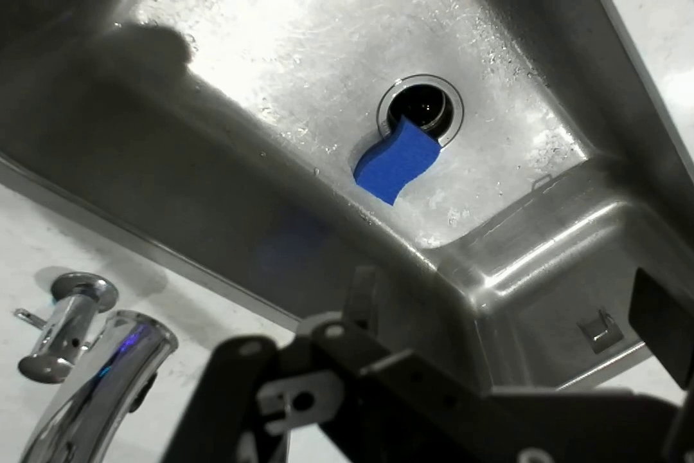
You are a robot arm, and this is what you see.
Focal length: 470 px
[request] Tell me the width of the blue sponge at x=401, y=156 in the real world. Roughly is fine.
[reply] Approximately 7 cm.
